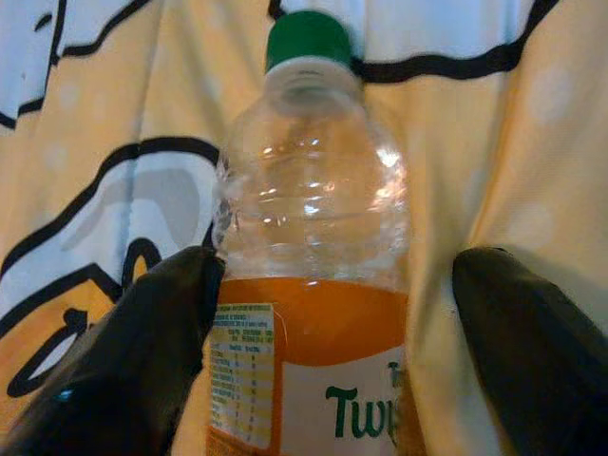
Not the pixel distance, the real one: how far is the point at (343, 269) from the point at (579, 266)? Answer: ~5 cm.
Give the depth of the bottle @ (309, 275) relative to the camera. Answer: ~9 cm.
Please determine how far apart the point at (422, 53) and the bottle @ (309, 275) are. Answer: ~7 cm.
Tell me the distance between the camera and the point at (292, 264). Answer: ~9 cm.
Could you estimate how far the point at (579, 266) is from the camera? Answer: ~9 cm.
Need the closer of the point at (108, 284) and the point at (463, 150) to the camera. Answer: The point at (463, 150).
